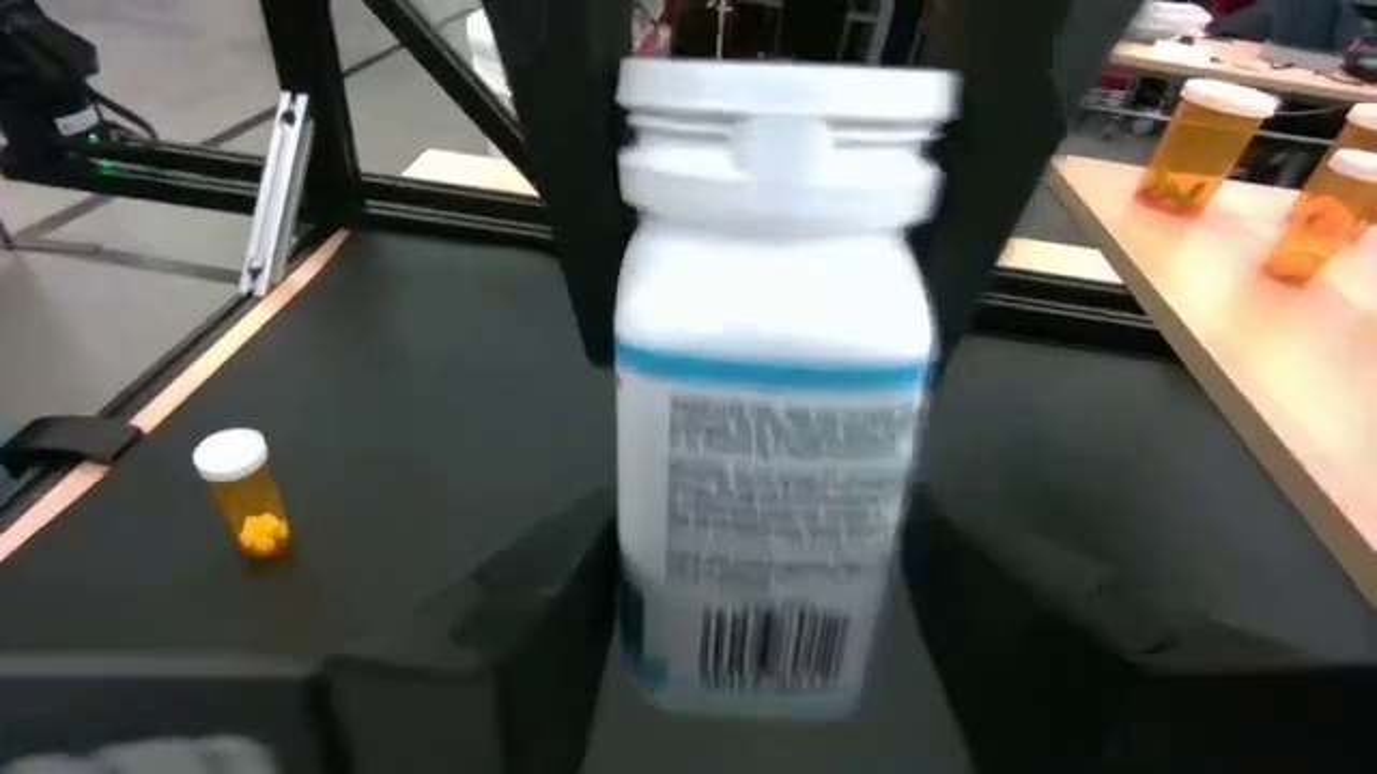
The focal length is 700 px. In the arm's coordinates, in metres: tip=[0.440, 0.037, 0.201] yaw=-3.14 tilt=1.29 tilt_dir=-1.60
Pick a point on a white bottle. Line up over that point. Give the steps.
White bottle: pixel (777, 431)
Going straight down, the gripper lands at: (759, 507)
Offset right in the image ≈ -0.004 m
Offset up in the image ≈ -0.016 m (measured in the arm's xy plane; from this camera angle, the point appears above the landing spot)
Image right, in the arm's axes = (cos(yaw), sin(yaw)) = (cos(-3.14), sin(-3.14)) = (-1.000, -0.002)
Image up, in the arm's axes = (-sin(yaw), cos(yaw)) = (0.002, -1.000)
Move = offset right × image right + offset up × image up = -0.004 × (-1.000, -0.002) + (-0.016) × (0.002, -1.000) = (0.004, 0.016) m
New position = tip + move = (0.440, 0.037) + (0.004, 0.016) = (0.444, 0.053) m
Length of the move = √(0.004² + 0.016²) = 0.016 m
Already lined up (within 0.02 m)? 0.016 < 0.02, so yes
